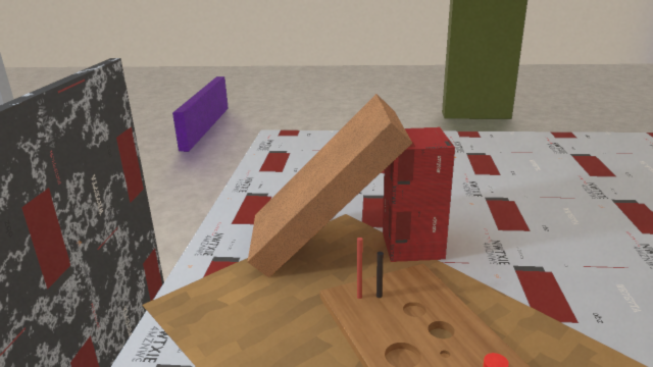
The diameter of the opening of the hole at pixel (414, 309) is 0.02m.
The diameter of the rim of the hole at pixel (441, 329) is 0.02m.
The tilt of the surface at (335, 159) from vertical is 45°.
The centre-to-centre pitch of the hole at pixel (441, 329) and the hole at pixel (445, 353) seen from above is 0.03m.
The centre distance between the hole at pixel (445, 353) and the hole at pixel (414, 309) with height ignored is 0.06m.
